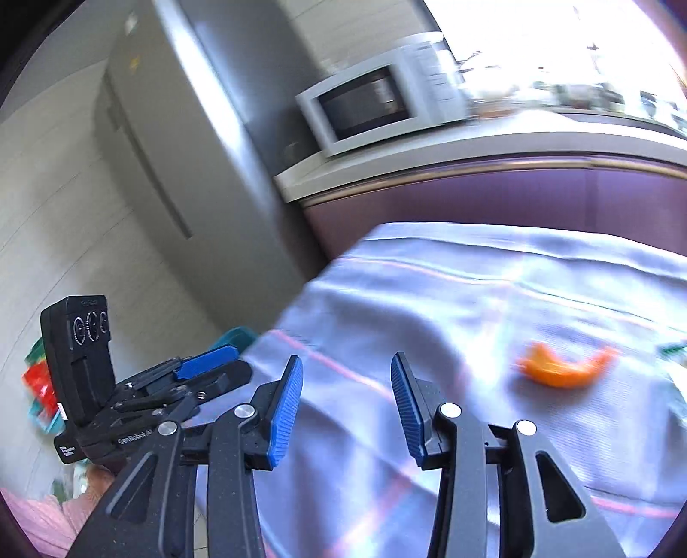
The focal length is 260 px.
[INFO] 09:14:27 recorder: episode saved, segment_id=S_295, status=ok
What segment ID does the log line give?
S_295
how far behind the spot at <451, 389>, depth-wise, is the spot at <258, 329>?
The depth offset of the spot at <258, 329> relative to the spot at <451, 389> is 1057 mm.
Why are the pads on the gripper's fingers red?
They're blue, not red.
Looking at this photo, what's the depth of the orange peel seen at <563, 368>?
From the viewpoint of this photo, the orange peel seen at <563, 368> is 130 mm away.
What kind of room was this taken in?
It looks like a kitchen, with a fridge and a countertop along the wall.
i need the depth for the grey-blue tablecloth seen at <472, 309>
The grey-blue tablecloth seen at <472, 309> appears at a camera distance of 221 mm.
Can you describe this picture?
A black gripper with blue finger pads reaches over a cloth-covered surface with a curved orange item on it, while another gripper device is at the left and a fridge, a counter and a microwave are in the background.
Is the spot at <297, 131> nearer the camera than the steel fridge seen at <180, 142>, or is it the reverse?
Out of the spot at <297, 131> and the steel fridge seen at <180, 142>, closest to the camera is the steel fridge seen at <180, 142>.
